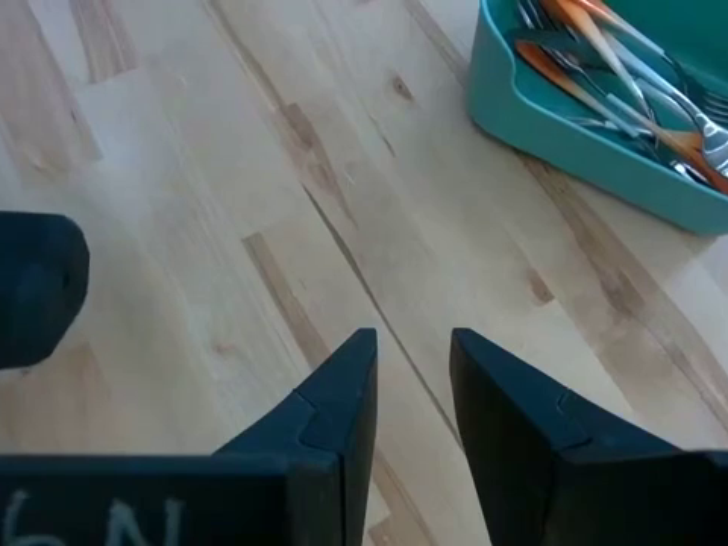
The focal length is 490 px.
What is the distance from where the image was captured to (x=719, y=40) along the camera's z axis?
29.7cm

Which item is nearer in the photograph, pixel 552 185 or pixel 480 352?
pixel 480 352

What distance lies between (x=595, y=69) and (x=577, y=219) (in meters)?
0.093

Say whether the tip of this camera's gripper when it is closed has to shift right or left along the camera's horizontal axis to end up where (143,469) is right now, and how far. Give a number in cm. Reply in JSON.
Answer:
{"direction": "left", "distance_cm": 2.9}

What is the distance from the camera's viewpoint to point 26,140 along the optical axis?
0.275m

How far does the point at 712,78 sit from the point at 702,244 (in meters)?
0.116

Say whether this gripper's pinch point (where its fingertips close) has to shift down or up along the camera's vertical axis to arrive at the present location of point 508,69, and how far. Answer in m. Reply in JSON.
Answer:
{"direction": "up", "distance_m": 0.113}

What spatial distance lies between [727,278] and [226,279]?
27.8 centimetres

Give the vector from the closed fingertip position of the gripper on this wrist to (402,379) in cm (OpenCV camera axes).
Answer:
(0.6, 3.5, 13.8)

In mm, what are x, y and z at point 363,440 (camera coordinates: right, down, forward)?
(0, 25, 73)

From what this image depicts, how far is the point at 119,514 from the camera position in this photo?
3.5cm

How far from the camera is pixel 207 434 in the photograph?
23.4 cm

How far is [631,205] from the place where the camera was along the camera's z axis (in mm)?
286

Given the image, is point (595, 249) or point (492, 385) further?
point (595, 249)

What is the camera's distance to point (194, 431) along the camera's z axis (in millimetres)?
234

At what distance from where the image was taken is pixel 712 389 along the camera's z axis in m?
0.255

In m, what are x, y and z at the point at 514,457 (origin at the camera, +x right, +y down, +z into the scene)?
(0.023, 0.028, 0.074)

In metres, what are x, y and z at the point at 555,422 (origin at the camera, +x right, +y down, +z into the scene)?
(0.026, 0.020, 0.066)

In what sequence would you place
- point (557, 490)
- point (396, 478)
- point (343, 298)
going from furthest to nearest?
point (343, 298) > point (396, 478) > point (557, 490)

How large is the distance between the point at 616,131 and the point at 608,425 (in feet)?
0.908

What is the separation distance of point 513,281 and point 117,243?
0.209 meters

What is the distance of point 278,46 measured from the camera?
1.001 ft

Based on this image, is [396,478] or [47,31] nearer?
[396,478]

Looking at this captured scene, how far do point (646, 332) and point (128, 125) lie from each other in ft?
1.012

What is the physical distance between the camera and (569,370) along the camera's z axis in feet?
0.831

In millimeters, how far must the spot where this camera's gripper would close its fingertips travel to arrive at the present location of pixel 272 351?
152

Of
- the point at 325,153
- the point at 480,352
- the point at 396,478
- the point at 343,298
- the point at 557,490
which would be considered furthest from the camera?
the point at 325,153
